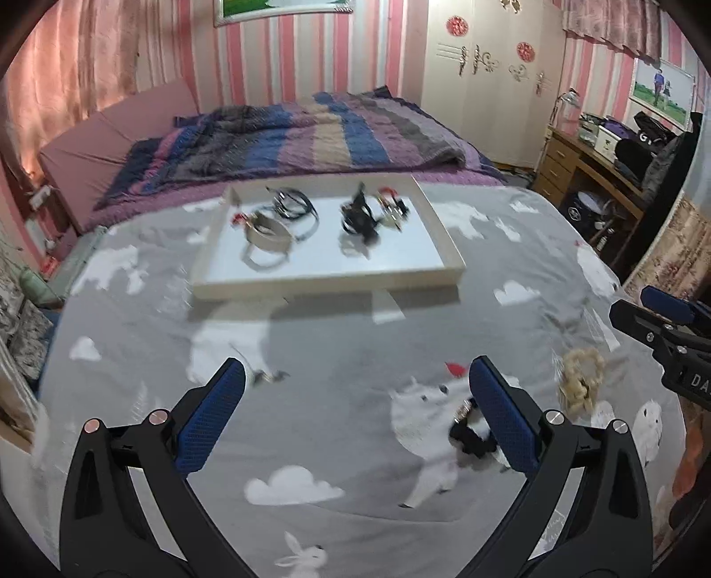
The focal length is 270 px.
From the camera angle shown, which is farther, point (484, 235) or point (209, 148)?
point (209, 148)

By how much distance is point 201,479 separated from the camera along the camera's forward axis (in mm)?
168

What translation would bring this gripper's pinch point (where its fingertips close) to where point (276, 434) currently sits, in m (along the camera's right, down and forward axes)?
(-0.069, 0.098, 0.078)

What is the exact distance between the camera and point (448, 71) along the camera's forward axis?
174.4 centimetres

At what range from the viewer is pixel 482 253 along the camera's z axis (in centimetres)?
38.3

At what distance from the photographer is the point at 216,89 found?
80.11 inches

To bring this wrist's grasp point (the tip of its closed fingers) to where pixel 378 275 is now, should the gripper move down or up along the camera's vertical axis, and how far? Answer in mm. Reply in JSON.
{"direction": "up", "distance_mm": 43}

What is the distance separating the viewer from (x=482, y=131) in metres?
2.188

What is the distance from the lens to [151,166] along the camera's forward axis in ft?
3.725

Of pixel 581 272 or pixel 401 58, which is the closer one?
pixel 581 272

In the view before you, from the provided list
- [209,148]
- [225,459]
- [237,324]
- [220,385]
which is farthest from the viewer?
[209,148]

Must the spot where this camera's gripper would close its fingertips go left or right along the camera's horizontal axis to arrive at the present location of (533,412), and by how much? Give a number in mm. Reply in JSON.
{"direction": "right", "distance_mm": 57}

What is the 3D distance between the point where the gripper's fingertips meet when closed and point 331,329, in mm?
159

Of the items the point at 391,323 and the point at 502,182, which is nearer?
the point at 391,323

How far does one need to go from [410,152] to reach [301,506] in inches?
50.39

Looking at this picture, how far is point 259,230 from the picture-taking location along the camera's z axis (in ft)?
1.260

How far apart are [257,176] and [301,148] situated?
0.263 meters

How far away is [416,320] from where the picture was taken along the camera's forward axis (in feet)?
0.981

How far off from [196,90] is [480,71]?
2796 mm

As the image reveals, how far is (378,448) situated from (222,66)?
3.150 m

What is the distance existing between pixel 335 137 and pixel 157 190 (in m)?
0.942

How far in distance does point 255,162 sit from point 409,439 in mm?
1191

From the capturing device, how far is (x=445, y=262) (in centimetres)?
35.9

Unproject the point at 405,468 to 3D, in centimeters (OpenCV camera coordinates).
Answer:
(4.3, 15.7, 19.3)

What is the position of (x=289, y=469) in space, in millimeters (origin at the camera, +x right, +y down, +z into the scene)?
(-56, 157, 188)

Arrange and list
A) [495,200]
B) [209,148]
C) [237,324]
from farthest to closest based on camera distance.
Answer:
1. [209,148]
2. [495,200]
3. [237,324]

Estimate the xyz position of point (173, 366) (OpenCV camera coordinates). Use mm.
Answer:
(-196, 89, 240)
